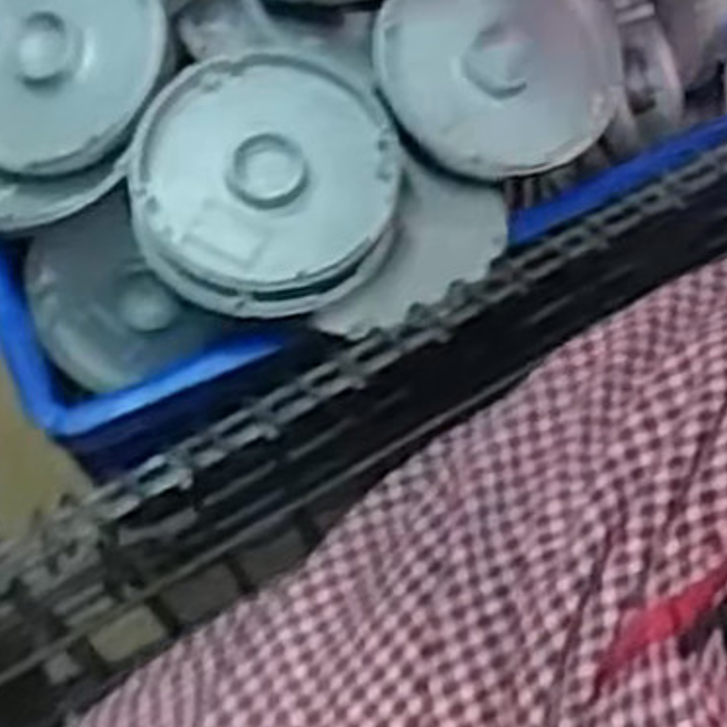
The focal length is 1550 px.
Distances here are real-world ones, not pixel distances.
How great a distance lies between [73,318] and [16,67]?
0.150 meters

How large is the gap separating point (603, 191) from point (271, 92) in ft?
0.648

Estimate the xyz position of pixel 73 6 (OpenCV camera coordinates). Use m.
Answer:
(-0.163, -0.201, 0.885)

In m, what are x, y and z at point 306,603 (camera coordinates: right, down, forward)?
(-0.019, 0.081, 0.537)

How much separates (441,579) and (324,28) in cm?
48.5

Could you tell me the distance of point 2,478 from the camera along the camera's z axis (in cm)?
112.3

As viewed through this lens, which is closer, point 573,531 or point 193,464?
point 573,531

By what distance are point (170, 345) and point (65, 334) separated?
0.216ft

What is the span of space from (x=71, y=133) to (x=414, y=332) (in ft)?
0.733

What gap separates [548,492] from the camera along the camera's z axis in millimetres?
496

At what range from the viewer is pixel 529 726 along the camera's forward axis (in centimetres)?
46.5

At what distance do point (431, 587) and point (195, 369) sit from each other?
1.293 ft

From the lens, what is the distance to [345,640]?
519mm

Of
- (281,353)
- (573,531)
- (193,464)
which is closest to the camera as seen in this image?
(573,531)

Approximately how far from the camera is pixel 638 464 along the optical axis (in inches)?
18.78

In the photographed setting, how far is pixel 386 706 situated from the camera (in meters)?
0.501

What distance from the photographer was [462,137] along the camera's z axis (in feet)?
2.875

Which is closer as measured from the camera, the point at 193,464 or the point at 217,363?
the point at 193,464

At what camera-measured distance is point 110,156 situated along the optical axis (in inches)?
34.22

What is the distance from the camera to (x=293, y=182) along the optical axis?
0.853m

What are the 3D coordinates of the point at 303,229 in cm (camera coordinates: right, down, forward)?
(-3.2, -7.3, 84.6)

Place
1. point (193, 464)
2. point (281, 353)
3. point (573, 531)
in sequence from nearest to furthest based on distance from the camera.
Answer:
point (573, 531) → point (193, 464) → point (281, 353)
